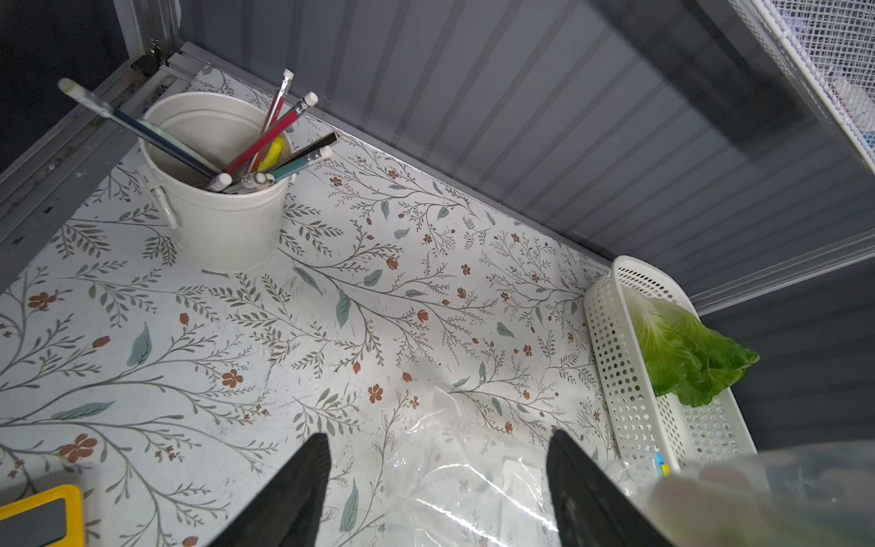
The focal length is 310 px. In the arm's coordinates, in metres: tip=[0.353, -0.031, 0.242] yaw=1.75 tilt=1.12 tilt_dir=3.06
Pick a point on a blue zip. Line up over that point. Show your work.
Blue zip: pixel (464, 487)
Spot straight below the gripper: (312, 475)
Gap right in the image ≈ 0.153 m
Gap up in the image ≈ -0.007 m
Image right, in the arm's axes = (cos(yaw), sin(yaw)) = (cos(1.75), sin(1.75)) = (-0.178, 0.984)
Image up, in the arm's axes = (-sin(yaw), cos(yaw)) = (-0.984, -0.178)
Move = gap right × image right + gap up × image up = 0.153 × (-0.178, 0.984) + (-0.007) × (-0.984, -0.178) = (-0.020, 0.152) m
Target = tip + move = (0.353, -0.031) + (-0.020, 0.152) = (0.333, 0.121) m
Distance to move = √((-0.020)² + 0.152²) = 0.153 m
Lined up before the move (within 0.02 m)? 0.153 ≥ 0.02, so no
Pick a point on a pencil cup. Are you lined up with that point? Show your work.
Pencil cup: pixel (213, 208)
Spot straight below the gripper: (312, 475)
Gap right in the image ≈ -0.116 m
Gap up in the image ≈ 0.146 m
Image right, in the arm's axes = (cos(yaw), sin(yaw)) = (cos(1.75), sin(1.75)) = (-0.178, 0.984)
Image up, in the arm's axes = (-sin(yaw), cos(yaw)) = (-0.984, -0.178)
Move = gap right × image right + gap up × image up = -0.116 × (-0.178, 0.984) + 0.146 × (-0.984, -0.178) = (-0.123, -0.140) m
Target = tip + move = (0.353, -0.031) + (-0.123, -0.140) = (0.230, -0.171) m
Distance to move = √((-0.123)² + (-0.140)²) = 0.186 m
Lined up (within 0.02 m)? 0.186 ≥ 0.02, so no
